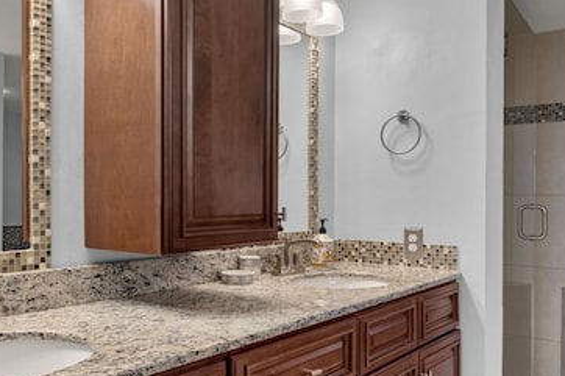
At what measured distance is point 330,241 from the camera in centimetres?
260

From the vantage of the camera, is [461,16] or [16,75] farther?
[461,16]

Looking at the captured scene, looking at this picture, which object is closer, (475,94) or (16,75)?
(16,75)

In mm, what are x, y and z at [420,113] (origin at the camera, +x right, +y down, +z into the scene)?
(627, -346, 2664)

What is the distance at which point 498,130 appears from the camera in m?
2.52

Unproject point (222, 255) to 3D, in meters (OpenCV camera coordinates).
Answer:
(-0.23, 0.25, 2.07)

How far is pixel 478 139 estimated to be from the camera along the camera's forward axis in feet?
8.19

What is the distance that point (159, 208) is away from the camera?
4.56ft

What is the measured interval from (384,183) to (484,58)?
0.70 meters

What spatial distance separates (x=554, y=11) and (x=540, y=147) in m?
0.85

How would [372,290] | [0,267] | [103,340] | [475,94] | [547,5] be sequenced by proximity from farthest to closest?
[547,5] > [475,94] > [372,290] > [0,267] > [103,340]

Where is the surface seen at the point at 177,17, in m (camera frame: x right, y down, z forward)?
(-0.27, -0.44, 1.41)

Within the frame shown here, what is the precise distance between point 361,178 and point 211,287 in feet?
3.95

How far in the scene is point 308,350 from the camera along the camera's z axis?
1499 millimetres

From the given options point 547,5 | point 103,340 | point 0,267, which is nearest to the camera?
point 103,340

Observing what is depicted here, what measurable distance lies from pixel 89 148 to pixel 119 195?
0.60 ft

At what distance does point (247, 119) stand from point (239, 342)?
0.70 meters

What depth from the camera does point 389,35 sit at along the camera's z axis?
109 inches

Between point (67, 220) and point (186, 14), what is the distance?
658 millimetres

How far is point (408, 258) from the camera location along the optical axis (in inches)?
104

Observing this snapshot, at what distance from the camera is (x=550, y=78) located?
3784 mm

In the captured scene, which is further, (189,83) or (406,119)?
(406,119)

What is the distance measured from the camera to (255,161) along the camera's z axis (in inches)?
66.2
